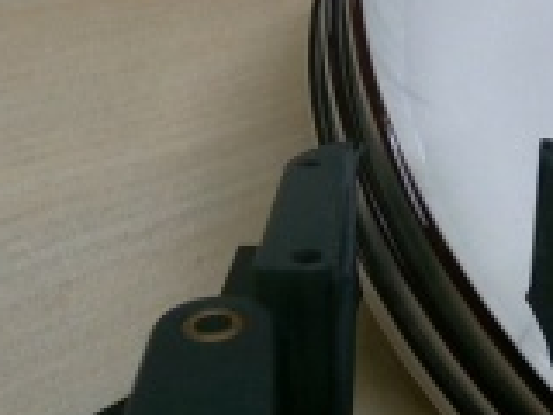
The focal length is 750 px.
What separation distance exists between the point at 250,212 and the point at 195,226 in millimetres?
11

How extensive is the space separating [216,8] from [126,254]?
2.43 inches

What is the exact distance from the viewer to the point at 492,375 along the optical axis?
0.092 m

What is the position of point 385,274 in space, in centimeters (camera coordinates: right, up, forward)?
(1.5, -0.9, 10.1)

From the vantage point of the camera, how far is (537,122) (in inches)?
6.35

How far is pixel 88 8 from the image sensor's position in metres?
0.155

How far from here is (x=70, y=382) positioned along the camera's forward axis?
0.124 meters

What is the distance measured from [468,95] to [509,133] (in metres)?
0.013

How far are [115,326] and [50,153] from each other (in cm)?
3.3

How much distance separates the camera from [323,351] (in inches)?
2.67

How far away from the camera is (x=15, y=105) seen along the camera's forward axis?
0.141m

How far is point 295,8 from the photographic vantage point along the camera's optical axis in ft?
0.575

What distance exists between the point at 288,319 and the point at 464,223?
0.262 ft

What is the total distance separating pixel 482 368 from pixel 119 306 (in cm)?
6.5

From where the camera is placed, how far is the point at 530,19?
17.1cm

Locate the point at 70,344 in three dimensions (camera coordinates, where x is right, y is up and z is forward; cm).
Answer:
(-3.2, -2.1, 12.6)

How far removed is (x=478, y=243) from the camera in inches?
5.46

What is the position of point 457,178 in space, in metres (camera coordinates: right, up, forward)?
(0.035, 0.006, 0.142)
